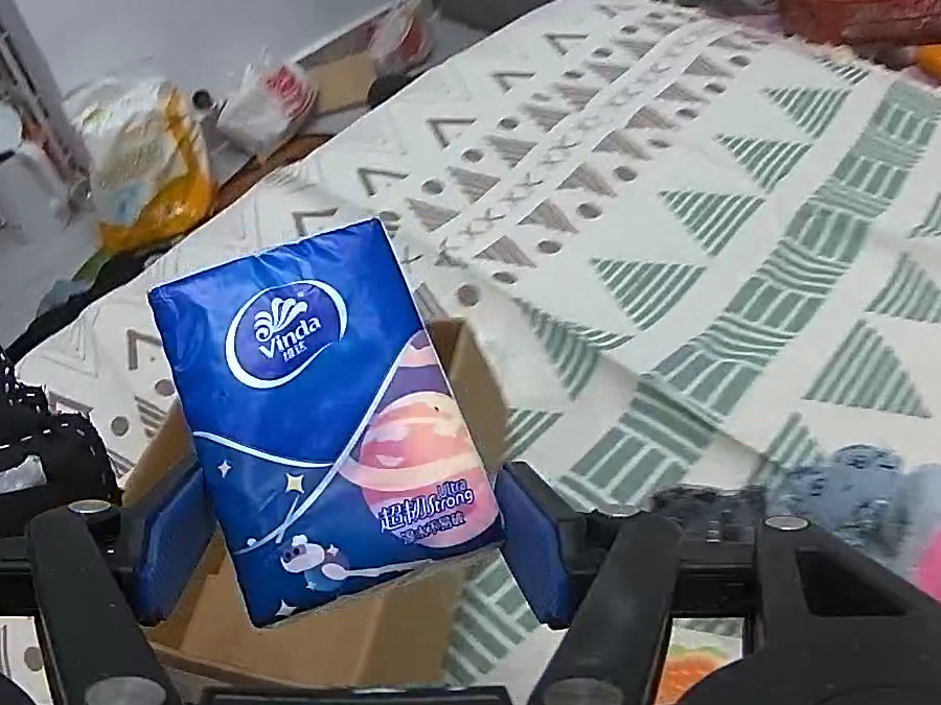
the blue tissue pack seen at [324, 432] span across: 0.045 meters
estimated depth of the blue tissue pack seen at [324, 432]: 0.129 meters
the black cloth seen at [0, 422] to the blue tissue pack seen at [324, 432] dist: 0.113 meters
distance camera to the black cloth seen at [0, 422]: 0.194 meters
